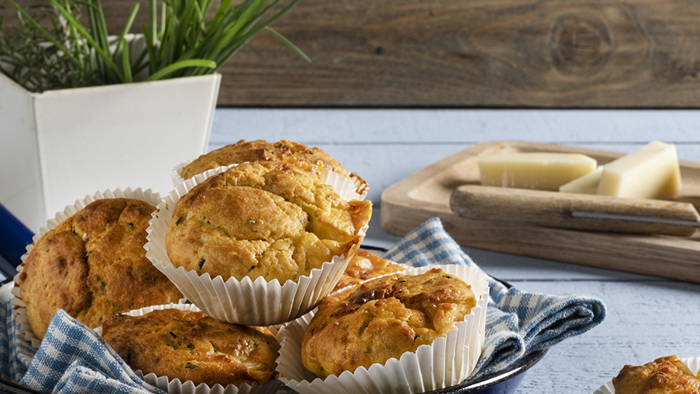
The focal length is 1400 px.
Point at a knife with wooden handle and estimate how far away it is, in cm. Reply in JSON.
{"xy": [571, 210], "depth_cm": 64.9}
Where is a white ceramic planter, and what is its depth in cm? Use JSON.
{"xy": [85, 136], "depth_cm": 61.0}
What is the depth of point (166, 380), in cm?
43.8
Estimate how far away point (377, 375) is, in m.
0.433
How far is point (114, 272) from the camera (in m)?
0.475
